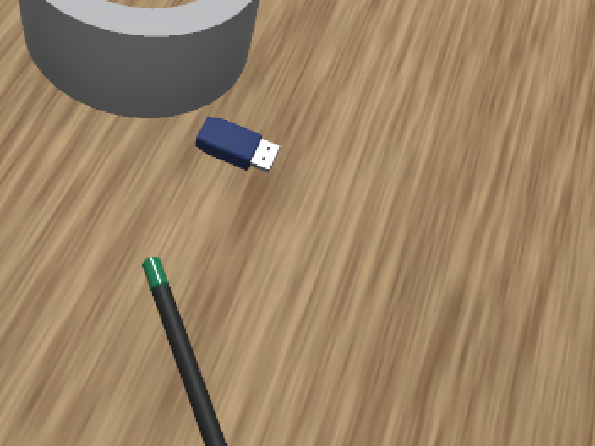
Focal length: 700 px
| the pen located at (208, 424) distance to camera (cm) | 24.1 |
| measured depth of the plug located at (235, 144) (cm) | 30.7 |
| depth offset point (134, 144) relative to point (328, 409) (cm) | 4.4 |
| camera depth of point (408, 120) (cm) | 34.7 |
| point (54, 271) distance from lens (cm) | 26.7 |
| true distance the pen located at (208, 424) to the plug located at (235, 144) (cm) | 12.4 |
